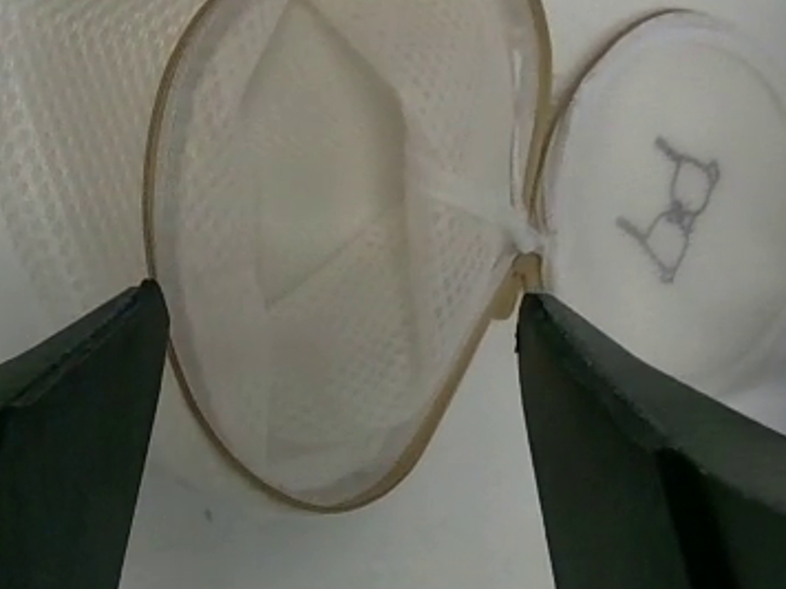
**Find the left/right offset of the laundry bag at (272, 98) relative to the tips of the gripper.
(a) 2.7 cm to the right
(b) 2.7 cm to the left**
(b) 2.7 cm to the left

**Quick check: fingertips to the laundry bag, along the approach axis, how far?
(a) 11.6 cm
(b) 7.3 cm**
(a) 11.6 cm

